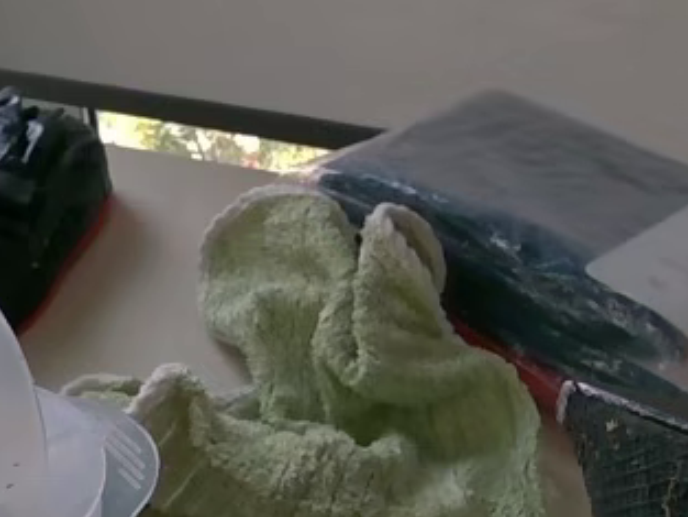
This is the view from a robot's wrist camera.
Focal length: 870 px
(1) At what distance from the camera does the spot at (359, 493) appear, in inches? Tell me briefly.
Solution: Seen from the camera, the spot at (359, 493) lies at a depth of 13.6 in.
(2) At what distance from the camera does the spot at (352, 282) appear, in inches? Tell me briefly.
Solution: Seen from the camera, the spot at (352, 282) lies at a depth of 17.0 in.
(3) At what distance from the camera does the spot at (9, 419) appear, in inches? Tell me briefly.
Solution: Seen from the camera, the spot at (9, 419) lies at a depth of 4.1 in.
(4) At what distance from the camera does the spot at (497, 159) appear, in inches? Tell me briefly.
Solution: Seen from the camera, the spot at (497, 159) lies at a depth of 21.0 in.
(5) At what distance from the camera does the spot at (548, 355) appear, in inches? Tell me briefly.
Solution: Seen from the camera, the spot at (548, 355) lies at a depth of 17.2 in.
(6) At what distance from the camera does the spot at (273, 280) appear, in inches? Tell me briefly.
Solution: Seen from the camera, the spot at (273, 280) lies at a depth of 19.9 in.
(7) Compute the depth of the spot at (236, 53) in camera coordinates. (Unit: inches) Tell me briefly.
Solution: The spot at (236, 53) appears at a camera distance of 32.3 in.
